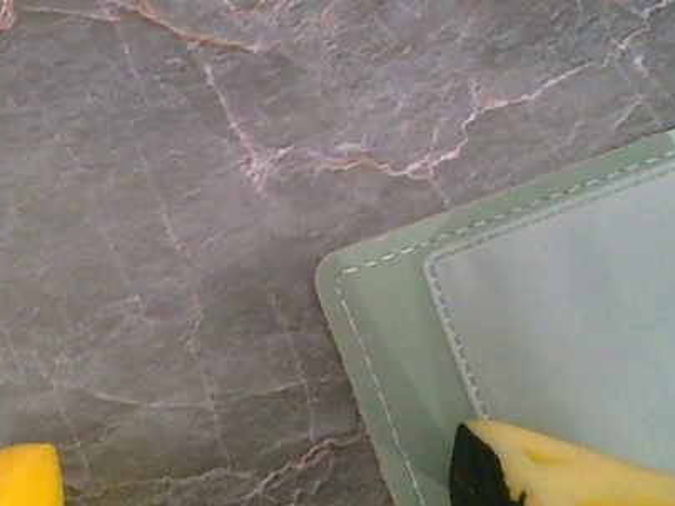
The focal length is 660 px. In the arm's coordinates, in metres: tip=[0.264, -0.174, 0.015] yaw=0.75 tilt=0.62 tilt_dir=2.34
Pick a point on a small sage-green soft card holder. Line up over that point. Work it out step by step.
Small sage-green soft card holder: at (597, 306)
Where the gripper would land: (255, 449)
Error right in the picture: about 0.052 m
Error up in the picture: about 0.022 m
Picture right, in the arm's axes = (cos(yaw), sin(yaw)) = (cos(0.75), sin(0.75)) = (0.732, 0.682)
Picture up, in the arm's axes = (-sin(yaw), cos(yaw)) = (-0.682, 0.732)
Move = error right * picture right + error up * picture up = 0.052 * (0.732, 0.682) + 0.022 * (-0.682, 0.732) = (0.023, 0.052) m
Goal = tip + move = (0.264, -0.174) + (0.023, 0.052) = (0.287, -0.122) m
Distance to move = sqrt(0.023^2 + 0.052^2) = 0.057 m
Lined up before the move (within 0.02 m)? 0.057 >= 0.02, so no
